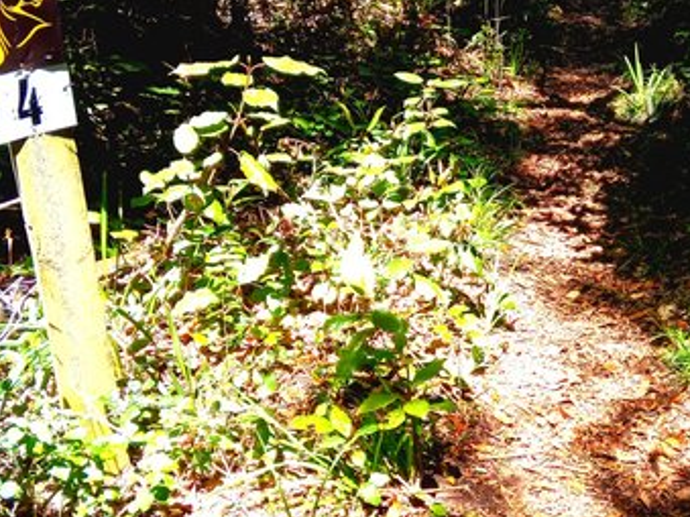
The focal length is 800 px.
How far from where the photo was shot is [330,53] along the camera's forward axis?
19.6 feet

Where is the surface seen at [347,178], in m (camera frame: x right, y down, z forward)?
(0.03, -0.42, 4.28)

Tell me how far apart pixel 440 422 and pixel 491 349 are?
2.16 ft

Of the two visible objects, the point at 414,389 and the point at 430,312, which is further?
the point at 430,312

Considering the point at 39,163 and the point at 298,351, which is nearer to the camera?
the point at 39,163

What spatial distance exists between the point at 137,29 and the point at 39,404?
2.40 meters

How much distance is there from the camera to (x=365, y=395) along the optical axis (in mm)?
3183

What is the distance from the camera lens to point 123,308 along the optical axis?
11.3ft

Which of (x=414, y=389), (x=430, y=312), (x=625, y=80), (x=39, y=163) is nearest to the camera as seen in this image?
(x=39, y=163)

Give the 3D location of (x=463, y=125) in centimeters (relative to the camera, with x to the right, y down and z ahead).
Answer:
(89, -99, 589)

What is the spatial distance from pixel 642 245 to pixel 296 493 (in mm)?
2683

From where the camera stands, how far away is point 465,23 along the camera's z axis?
753 cm

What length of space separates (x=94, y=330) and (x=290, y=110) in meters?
2.56

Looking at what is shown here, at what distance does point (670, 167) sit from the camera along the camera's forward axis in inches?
203

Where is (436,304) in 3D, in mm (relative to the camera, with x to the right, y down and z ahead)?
(447, 220, 3778)

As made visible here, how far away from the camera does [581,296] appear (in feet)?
13.8

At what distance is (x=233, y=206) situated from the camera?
419 centimetres

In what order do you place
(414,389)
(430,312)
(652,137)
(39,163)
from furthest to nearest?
(652,137) → (430,312) → (414,389) → (39,163)

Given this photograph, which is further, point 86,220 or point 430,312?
point 430,312

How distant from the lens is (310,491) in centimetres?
285

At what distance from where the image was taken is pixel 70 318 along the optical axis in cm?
280

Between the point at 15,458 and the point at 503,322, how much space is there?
2.23m

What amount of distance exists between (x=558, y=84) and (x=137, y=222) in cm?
417
